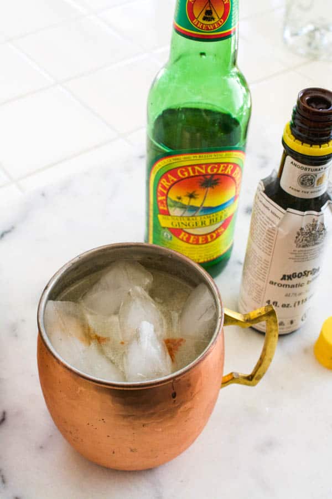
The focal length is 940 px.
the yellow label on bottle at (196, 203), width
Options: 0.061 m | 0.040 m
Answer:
0.061 m
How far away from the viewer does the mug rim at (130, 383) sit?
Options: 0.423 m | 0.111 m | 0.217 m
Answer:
0.423 m
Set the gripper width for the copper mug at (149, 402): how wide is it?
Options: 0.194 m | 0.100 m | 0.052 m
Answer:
0.100 m
